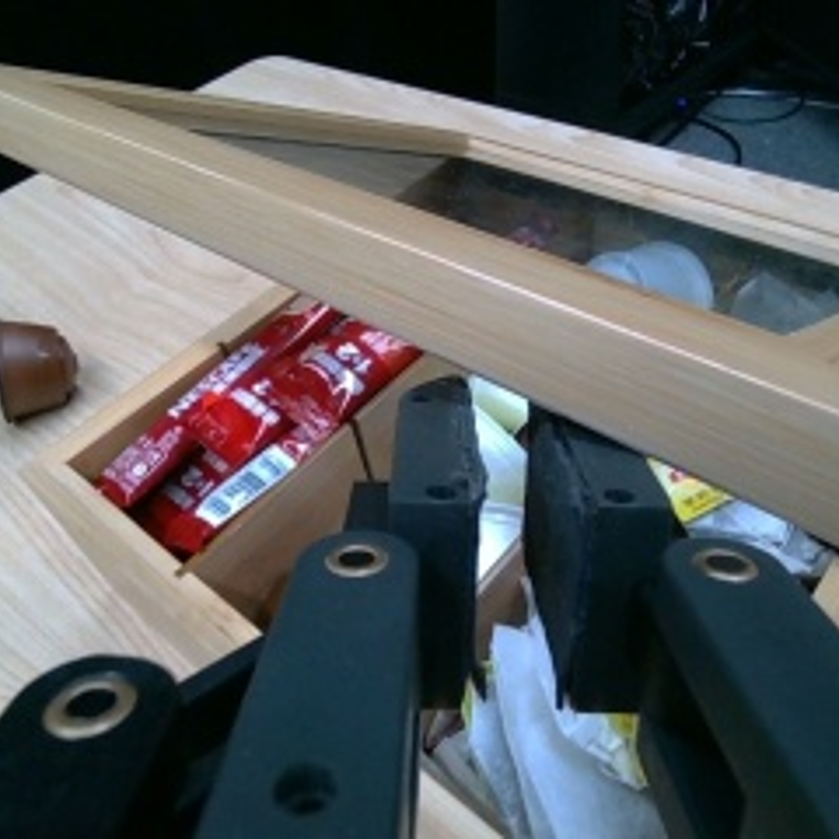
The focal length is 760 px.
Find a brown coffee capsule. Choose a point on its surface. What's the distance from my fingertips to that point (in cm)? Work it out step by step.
Where the fingertips would meet: at (496, 463), depth ~ 11.2 cm
Brown coffee capsule: at (33, 354), depth ~ 35.9 cm
Ahead = object depth - fingertip depth = 35.9 - 11.2 = 24.7 cm
Right of the fingertips ~ -20.0 cm
Down from the fingertips ~ -3.7 cm
Distance = sqrt(ahead**2 + right**2 + down**2) = sqrt(24.7**2 + (-20.0)**2 + (-3.7)**2) = 32.0 cm
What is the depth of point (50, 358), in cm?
36.3
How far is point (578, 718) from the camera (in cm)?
16.8
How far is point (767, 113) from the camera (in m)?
1.72
